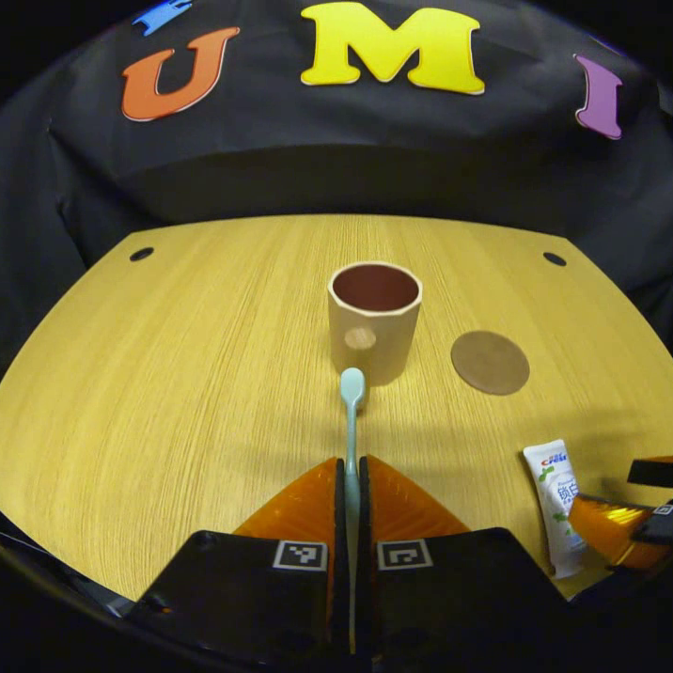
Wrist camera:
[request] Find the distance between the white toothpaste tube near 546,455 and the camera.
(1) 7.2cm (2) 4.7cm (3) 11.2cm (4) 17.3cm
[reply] (4) 17.3cm
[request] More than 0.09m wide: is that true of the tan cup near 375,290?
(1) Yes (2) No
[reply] (2) No
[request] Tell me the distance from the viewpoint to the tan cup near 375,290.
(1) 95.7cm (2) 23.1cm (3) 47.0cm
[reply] (2) 23.1cm
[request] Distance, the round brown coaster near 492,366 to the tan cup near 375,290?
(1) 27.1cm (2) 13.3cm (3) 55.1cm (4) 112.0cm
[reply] (2) 13.3cm
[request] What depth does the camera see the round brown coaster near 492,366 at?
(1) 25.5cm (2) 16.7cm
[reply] (1) 25.5cm
